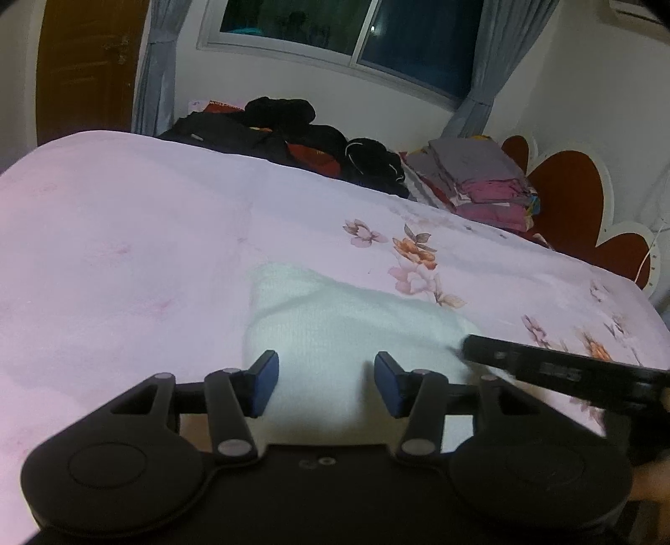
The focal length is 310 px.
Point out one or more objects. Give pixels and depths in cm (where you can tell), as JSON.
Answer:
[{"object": "pink floral bedspread", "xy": [126, 252], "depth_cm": 22.2}, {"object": "red scalloped headboard", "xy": [574, 201], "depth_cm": 118.4}, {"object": "small white knit garment", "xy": [348, 319]}]

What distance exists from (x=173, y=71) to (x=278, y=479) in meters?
1.832

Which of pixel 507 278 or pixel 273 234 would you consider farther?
pixel 507 278

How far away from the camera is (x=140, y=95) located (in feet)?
3.911

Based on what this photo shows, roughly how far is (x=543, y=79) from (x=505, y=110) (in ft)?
1.376

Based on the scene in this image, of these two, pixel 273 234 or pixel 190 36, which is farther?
pixel 190 36

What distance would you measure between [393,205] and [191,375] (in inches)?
14.50

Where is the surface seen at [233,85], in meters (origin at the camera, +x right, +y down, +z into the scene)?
(-0.508, -1.086, 1.407)

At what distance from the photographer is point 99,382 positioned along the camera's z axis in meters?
0.145

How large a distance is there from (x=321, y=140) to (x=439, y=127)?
1.033 metres

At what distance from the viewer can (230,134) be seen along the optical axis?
87.1cm

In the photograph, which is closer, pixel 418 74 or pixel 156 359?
pixel 156 359

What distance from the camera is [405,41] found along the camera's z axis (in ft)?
4.495

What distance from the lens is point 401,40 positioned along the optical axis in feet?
4.479

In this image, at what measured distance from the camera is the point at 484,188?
1.296 meters

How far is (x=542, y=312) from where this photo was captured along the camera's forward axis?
0.372 m

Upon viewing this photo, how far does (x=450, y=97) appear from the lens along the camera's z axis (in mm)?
1605

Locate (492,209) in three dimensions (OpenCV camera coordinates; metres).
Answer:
(0.784, -0.346, 1.285)
